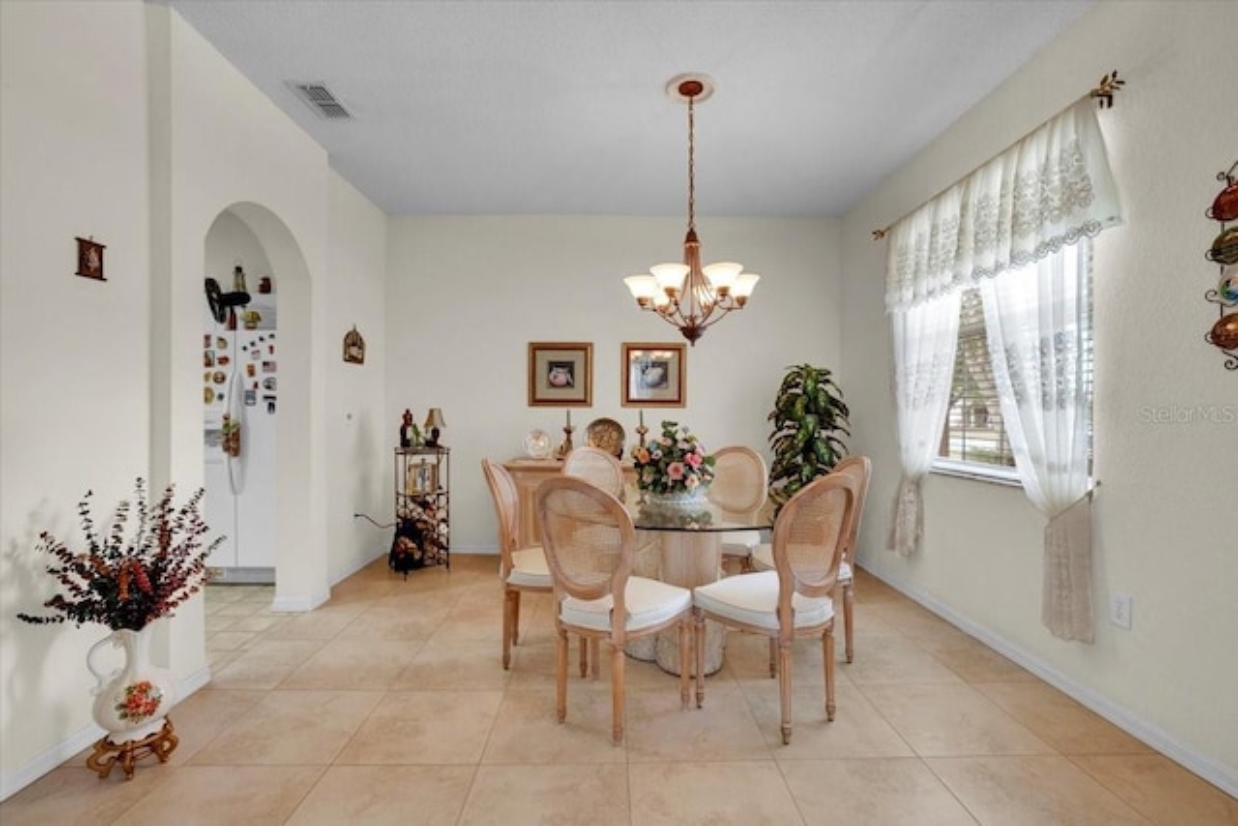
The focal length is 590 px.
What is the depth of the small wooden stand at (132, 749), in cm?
198.7
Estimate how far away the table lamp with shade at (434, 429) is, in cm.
470.3
